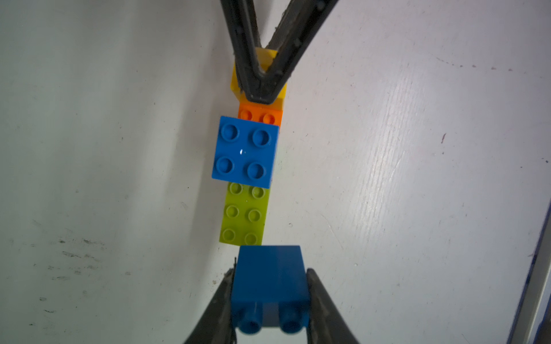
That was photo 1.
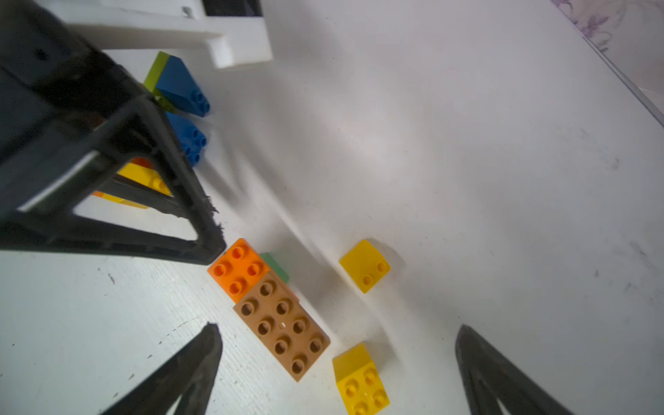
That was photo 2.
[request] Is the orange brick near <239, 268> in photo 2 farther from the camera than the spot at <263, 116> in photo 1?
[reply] yes
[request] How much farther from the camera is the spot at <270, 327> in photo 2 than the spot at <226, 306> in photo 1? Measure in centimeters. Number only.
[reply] 8.4
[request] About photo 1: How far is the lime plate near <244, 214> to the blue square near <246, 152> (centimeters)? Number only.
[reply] 4.7
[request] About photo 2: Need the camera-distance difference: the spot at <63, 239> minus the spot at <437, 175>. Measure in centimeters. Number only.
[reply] -16.3
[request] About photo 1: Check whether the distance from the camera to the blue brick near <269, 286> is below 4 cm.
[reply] no
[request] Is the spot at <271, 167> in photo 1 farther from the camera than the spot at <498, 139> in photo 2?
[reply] no
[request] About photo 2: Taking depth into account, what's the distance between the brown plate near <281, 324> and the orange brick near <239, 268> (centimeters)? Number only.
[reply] 4.8
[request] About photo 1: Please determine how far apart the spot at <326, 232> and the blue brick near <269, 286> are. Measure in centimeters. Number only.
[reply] 13.2
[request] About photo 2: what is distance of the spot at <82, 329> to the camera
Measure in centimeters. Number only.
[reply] 19.3
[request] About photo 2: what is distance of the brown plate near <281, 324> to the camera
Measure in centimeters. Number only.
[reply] 15.7
